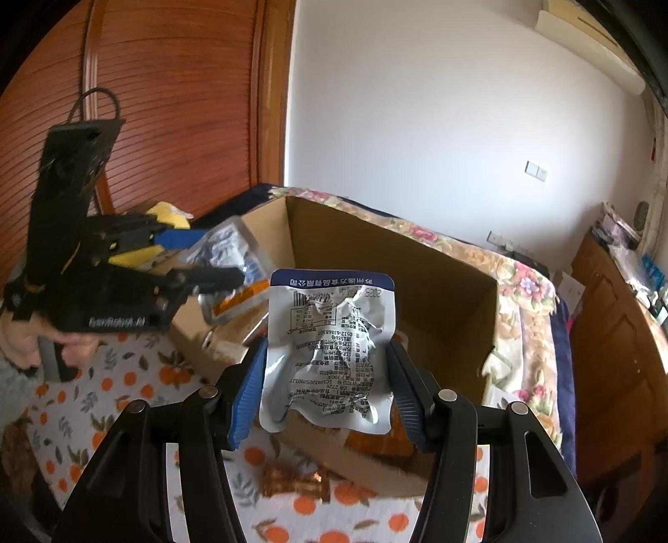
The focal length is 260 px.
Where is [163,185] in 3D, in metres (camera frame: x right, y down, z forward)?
(-0.558, -0.308, 0.704)

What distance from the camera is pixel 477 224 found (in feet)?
5.378

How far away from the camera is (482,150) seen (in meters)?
1.341

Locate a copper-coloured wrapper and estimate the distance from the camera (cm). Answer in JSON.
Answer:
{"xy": [292, 485], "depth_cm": 16.6}

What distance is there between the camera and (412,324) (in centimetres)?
34.2

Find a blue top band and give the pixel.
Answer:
(331, 280)

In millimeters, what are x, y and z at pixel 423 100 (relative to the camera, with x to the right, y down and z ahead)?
(644, -1182, 1345)

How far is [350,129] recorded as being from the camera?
171.8 cm

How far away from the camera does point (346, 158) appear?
186.8 centimetres

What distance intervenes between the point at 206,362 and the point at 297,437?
0.290ft

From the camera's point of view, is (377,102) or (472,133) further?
(377,102)

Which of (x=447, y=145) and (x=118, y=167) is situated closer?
(x=118, y=167)

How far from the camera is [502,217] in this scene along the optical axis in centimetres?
150.6

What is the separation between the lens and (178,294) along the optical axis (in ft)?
0.424

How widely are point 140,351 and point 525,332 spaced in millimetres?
1026

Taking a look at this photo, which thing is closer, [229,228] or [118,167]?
[229,228]

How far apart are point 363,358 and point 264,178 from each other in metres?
1.228

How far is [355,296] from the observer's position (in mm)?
125

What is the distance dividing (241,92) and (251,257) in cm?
99.7

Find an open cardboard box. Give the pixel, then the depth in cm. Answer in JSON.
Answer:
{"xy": [455, 292], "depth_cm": 28.0}
